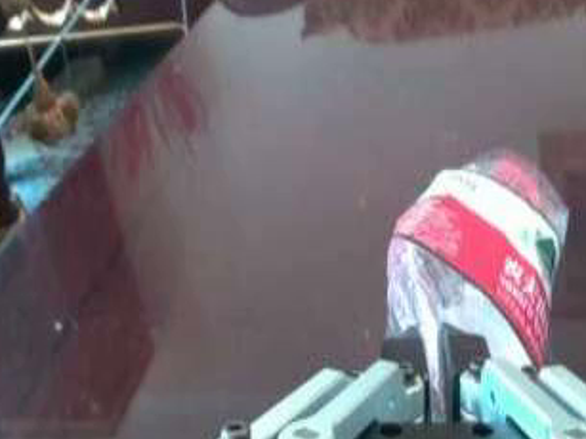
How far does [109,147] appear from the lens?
57.1 centimetres

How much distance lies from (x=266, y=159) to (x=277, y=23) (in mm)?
267

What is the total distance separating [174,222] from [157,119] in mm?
165

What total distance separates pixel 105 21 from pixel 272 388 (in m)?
1.33

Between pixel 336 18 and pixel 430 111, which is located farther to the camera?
pixel 336 18

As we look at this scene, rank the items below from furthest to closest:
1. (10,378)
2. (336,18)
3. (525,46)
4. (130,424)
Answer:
(336,18)
(525,46)
(10,378)
(130,424)

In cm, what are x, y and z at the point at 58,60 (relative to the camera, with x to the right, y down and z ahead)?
(-55.4, -29.3, 157.3)

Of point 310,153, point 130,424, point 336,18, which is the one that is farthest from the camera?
point 336,18

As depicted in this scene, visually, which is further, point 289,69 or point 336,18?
point 336,18

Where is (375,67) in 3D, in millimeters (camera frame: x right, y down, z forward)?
(80, -109, 580)

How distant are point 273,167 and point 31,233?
177 millimetres

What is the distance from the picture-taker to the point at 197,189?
484mm

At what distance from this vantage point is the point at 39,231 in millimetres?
486

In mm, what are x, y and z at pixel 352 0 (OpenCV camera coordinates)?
(73, -199, 735)

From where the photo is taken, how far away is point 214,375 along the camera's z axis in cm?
33.8

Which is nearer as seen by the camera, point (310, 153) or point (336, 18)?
point (310, 153)

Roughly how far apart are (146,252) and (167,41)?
113.4 centimetres

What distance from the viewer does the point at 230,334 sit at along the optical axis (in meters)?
0.36

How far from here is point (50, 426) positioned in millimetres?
342

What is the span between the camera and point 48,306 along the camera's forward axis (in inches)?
16.48

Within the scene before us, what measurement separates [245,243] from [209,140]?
0.14 meters

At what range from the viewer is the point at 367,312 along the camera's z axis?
34.3 centimetres

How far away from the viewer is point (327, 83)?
57.8 centimetres
